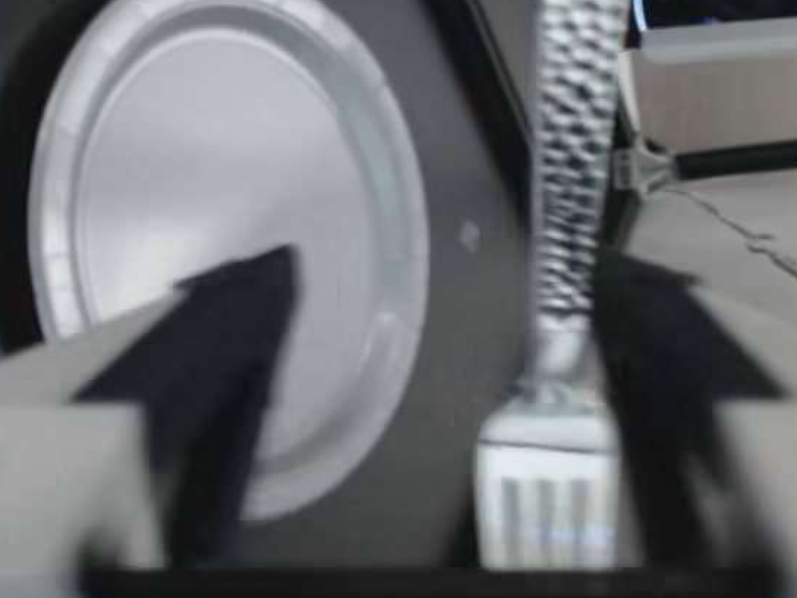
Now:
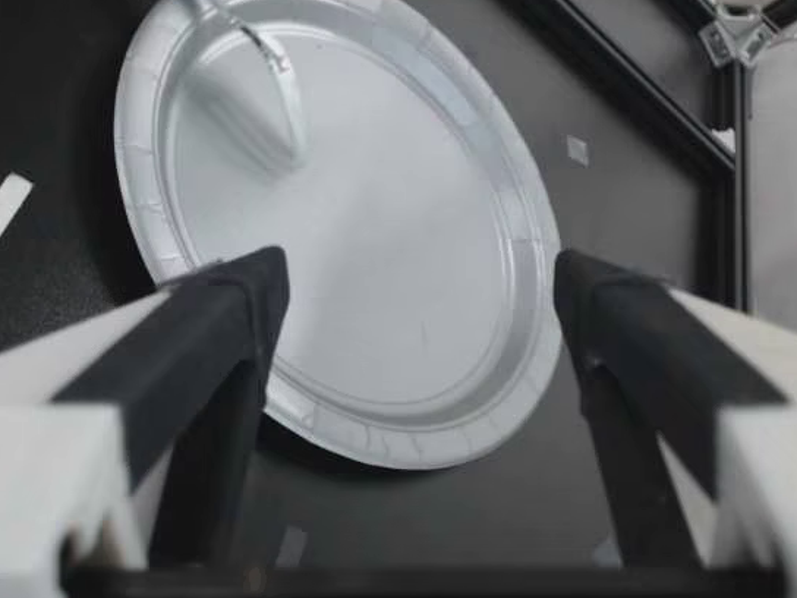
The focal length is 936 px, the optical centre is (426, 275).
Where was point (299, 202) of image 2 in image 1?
[198, 222]
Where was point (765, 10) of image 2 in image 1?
[678, 158]
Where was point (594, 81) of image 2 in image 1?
[507, 172]
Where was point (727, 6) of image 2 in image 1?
[647, 140]
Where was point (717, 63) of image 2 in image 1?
[617, 186]
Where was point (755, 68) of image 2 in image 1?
[647, 204]
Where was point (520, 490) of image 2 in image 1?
[297, 551]
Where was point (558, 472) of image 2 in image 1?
[337, 541]
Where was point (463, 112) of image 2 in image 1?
[382, 173]
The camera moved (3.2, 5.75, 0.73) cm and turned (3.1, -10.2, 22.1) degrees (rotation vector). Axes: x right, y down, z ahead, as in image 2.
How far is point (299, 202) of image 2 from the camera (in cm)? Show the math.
Same point in image 1: (198, 222)
Lens distortion: small
Corrected for the turn = (198, 222) rotated by (-3.1, 10.2, -22.1) degrees = (371, 328)
Parallax in y = 328 - 202 = 126 px
Pixels from centre = 328 - 275 = 53 px
Depth = (focal length × move down - pixels from centre × move ahead) / parallax = (936 × 5.75 - 53 × 0.73) / 126 = (5382 - 38.69) / 126 = 5343.31 / 126 = 42.4 cm
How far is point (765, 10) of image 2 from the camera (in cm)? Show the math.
Same point in image 1: (678, 158)
Lens distortion: small
Corrected for the turn = (678, 158) rotated by (-3.1, 10.2, -22.1) degrees = (802, 79)
Parallax in y = 79 - 10 = 69 px
Pixels from centre = 79 - 275 = -196 px
Depth = (focal length × move down - pixels from centre × move ahead) / parallax = (936 × 5.75 - (-196) × 0.73) / 69 = (5382 - (-143.08)) / 69 = 5525.08 / 69 = 80.1 cm
